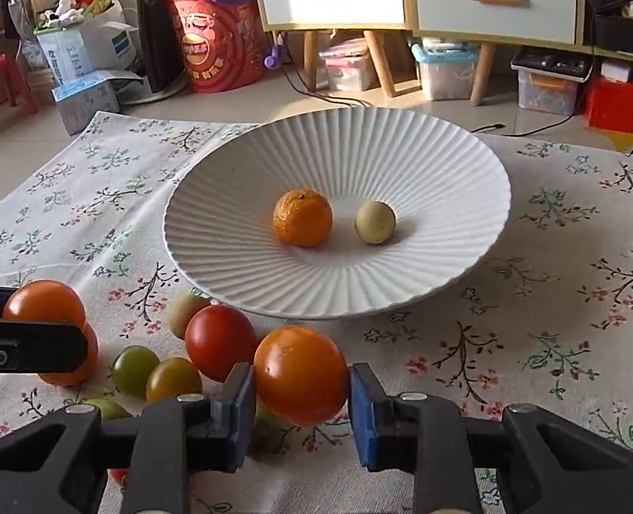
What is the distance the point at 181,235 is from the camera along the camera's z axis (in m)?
0.285

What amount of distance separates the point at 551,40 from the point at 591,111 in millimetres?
189

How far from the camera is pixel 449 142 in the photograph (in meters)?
0.326

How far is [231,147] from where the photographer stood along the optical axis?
1.160 ft

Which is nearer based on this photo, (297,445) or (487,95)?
(297,445)

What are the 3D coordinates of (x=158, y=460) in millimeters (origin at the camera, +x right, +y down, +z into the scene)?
(-25, 32, 73)

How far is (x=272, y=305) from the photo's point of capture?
235 mm

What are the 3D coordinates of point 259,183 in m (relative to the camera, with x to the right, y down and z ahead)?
(-0.039, -0.050, 0.344)

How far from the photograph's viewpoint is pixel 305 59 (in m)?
1.243

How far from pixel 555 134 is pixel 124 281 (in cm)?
99.2

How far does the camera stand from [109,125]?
523 mm

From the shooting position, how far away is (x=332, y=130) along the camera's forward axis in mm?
367

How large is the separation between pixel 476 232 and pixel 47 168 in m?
0.435

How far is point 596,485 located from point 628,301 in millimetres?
227

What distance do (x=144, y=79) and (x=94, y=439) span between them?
5.030 feet

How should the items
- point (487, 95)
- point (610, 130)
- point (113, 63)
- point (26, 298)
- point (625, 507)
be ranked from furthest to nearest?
point (113, 63)
point (487, 95)
point (610, 130)
point (26, 298)
point (625, 507)

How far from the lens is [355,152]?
0.355 meters

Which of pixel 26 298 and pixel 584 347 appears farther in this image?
pixel 584 347

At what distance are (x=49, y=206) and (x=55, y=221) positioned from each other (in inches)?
1.28

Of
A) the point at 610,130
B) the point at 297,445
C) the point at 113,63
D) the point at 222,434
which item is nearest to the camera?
the point at 222,434

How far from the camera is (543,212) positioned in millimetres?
312

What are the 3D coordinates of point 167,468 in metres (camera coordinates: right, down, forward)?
(-0.023, 0.032, 0.070)

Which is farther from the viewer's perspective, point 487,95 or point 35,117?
point 35,117
